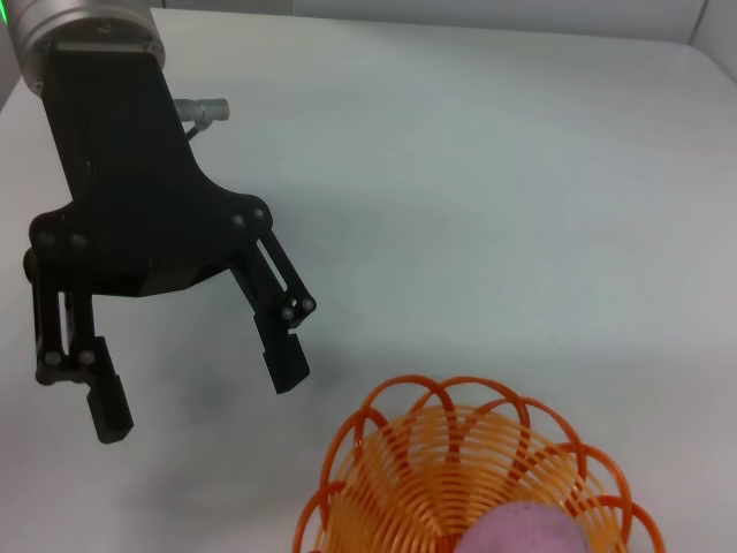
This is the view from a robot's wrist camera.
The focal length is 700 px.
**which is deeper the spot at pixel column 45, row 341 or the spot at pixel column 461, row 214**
spot at pixel column 461, row 214

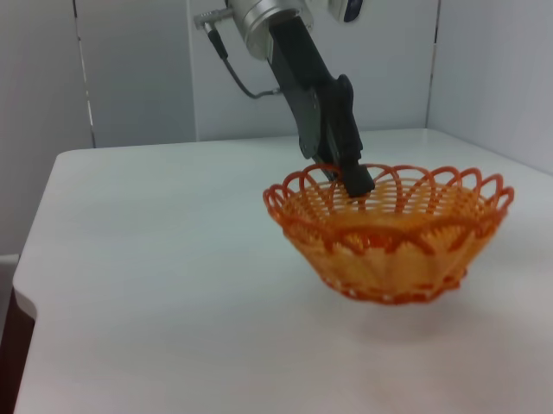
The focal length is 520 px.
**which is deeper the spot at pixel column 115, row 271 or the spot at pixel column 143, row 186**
spot at pixel column 143, row 186

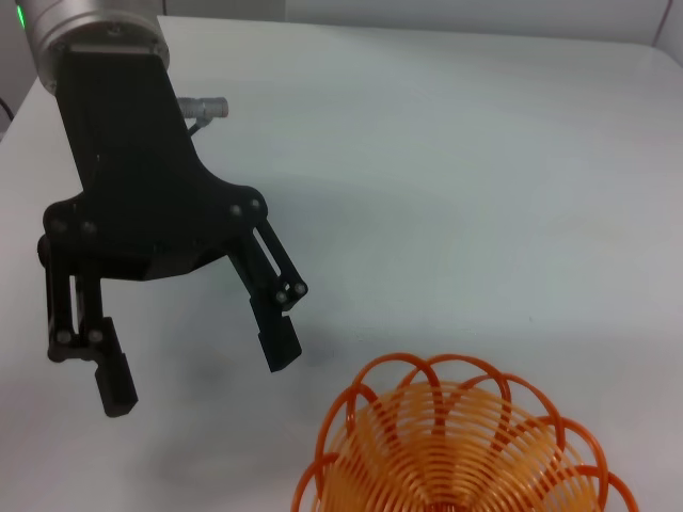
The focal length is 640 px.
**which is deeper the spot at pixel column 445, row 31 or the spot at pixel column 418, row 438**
spot at pixel column 445, row 31

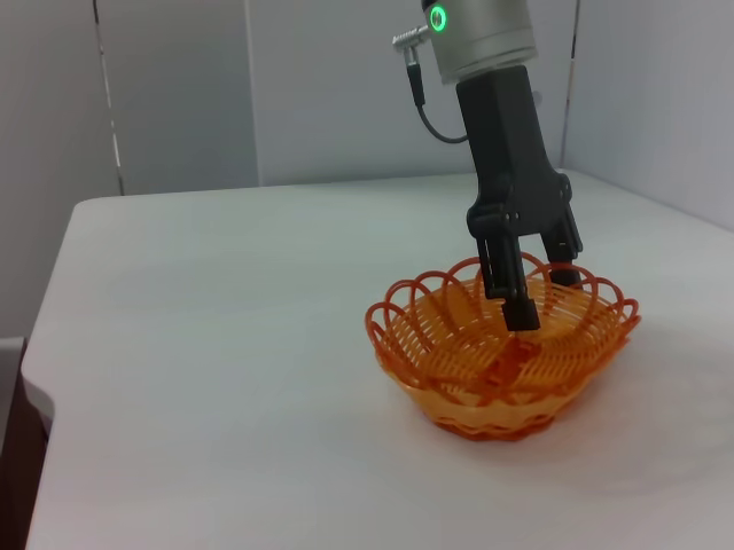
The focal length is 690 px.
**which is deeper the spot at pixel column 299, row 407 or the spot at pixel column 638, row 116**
spot at pixel column 638, row 116

